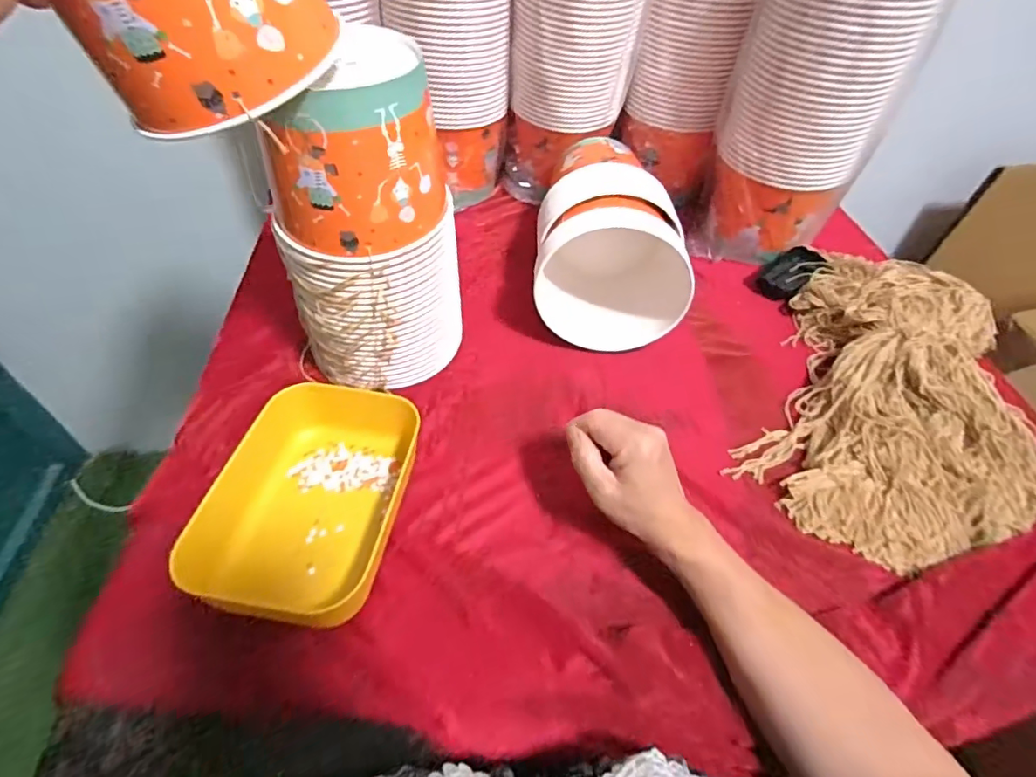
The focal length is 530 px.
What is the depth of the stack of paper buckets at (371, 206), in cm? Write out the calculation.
Edge pixels: (342, 26), (416, 386)
Real size ≈ 34.8 cm
Size in pixels = √((416 − 342)² + (386 − 26)²) = 368 px
Depth = focal length × real size ÷ size in pixels = 530 × 34.8 ÷ 368 = 50.1 cm
